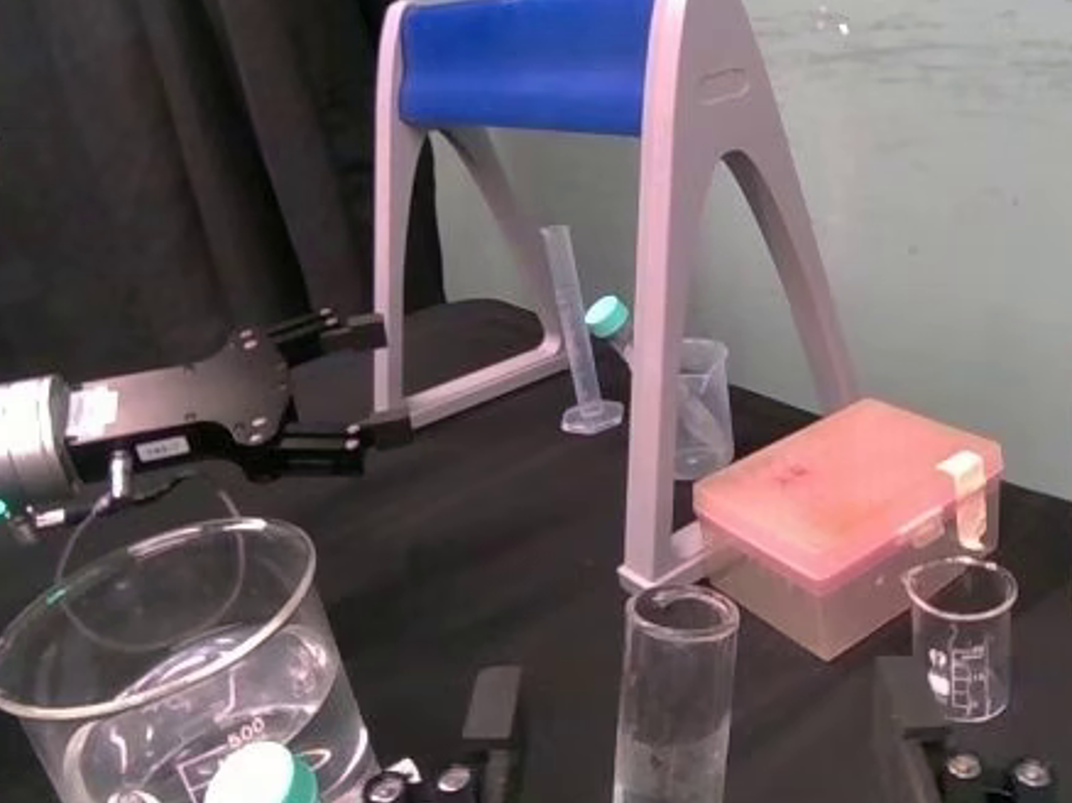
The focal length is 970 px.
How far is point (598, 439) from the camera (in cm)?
61.3
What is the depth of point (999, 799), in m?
0.146
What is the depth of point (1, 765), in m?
0.413
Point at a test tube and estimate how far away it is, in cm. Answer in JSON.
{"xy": [679, 637], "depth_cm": 14.3}
